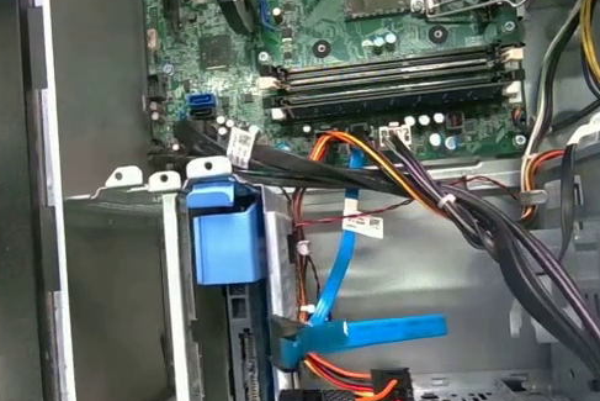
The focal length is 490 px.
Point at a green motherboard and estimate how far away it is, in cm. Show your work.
Pixel: (332, 46)
Opposite edges: (148, 41), (522, 40)
Apparent size = sqrt((522 - 148)**2 + (41 - 40)**2) = 374 px
True size ~ 24.3 cm
Distance from the camera = focal length * true size / apparent size = 490 * 24.3 / 374 = 31.8 cm
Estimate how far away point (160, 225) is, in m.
0.346
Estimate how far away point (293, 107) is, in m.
0.297
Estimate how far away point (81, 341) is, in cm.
22.0
